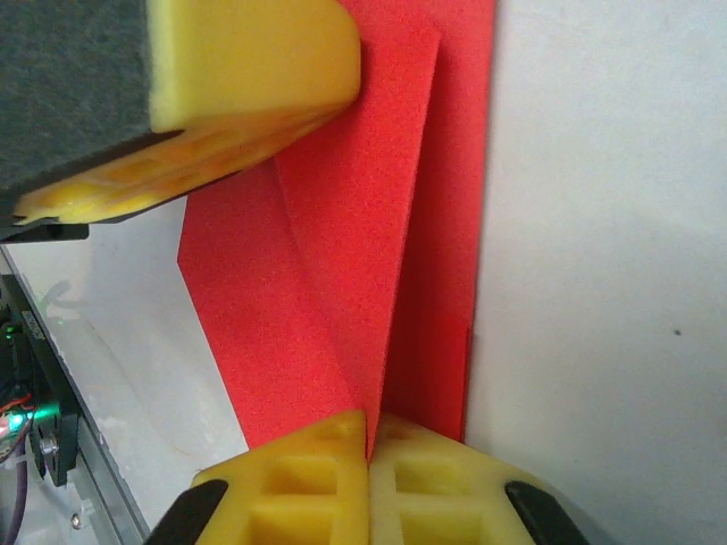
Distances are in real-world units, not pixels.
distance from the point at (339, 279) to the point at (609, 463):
5.4 cm
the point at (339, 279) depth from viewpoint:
8.9 cm
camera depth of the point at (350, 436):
7.9 cm
